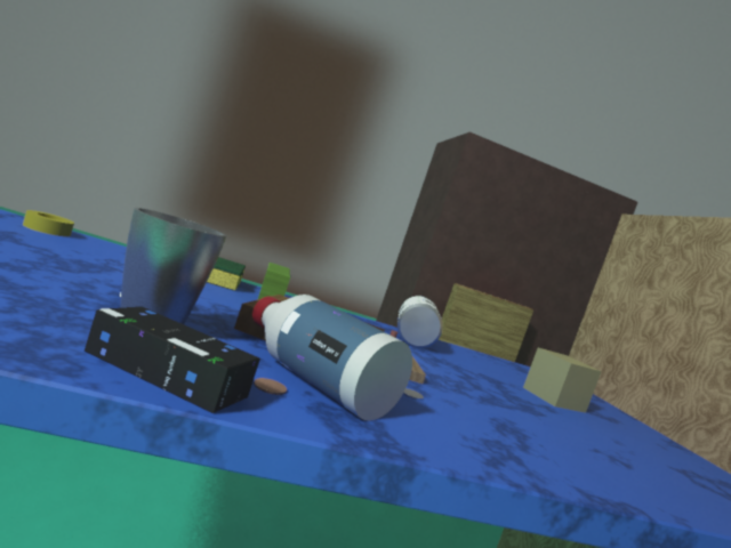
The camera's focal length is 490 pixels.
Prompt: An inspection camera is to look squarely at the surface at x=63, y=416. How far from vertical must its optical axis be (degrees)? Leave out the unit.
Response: 90

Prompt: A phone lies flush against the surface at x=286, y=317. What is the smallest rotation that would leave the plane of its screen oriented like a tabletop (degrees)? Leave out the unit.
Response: 66

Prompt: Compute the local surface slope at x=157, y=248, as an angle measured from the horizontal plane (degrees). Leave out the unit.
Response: 84

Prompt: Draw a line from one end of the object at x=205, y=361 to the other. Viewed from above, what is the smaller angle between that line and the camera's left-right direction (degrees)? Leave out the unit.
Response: 16

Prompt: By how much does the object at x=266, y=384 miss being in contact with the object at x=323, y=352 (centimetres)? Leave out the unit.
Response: 2

